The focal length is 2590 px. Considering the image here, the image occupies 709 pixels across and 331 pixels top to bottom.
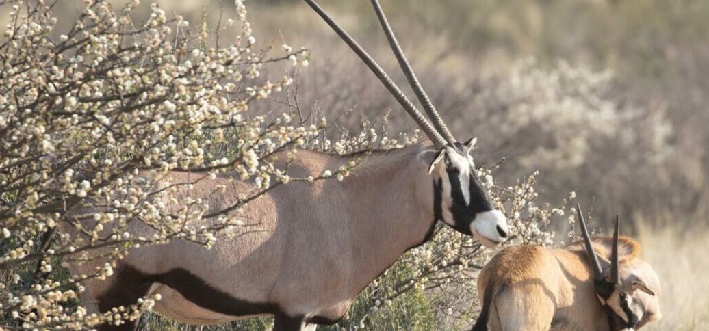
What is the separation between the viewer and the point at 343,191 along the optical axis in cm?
1174

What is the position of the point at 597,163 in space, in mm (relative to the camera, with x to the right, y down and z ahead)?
(2890, -29, 30832)

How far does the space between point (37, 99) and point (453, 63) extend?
30098 millimetres

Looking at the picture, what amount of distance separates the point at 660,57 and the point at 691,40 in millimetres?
2188

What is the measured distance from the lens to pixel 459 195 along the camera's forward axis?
11295 millimetres

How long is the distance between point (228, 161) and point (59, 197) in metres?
1.29

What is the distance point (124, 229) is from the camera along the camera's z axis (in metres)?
10.1

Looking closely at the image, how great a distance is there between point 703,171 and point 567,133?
5.73 feet

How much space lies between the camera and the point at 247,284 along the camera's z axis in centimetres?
1110

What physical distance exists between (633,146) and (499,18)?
2400 cm

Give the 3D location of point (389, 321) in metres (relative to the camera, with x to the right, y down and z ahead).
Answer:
(0.19, 0.85, 14.13)

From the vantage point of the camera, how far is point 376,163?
1190 cm

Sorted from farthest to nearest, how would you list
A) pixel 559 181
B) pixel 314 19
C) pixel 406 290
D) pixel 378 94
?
pixel 314 19 → pixel 559 181 → pixel 378 94 → pixel 406 290

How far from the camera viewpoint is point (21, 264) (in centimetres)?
1120

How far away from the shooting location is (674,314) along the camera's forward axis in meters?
18.7

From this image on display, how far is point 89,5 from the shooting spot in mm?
10633

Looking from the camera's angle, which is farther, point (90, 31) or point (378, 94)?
point (378, 94)

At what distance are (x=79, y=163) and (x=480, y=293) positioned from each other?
7.26ft

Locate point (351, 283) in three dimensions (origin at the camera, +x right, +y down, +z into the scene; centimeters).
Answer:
(-1, 53, 1161)

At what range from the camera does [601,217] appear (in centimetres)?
2859

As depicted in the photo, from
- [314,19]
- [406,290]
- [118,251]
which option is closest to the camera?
[118,251]

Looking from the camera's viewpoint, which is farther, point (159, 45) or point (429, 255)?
point (429, 255)

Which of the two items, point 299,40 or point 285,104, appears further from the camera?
point 299,40
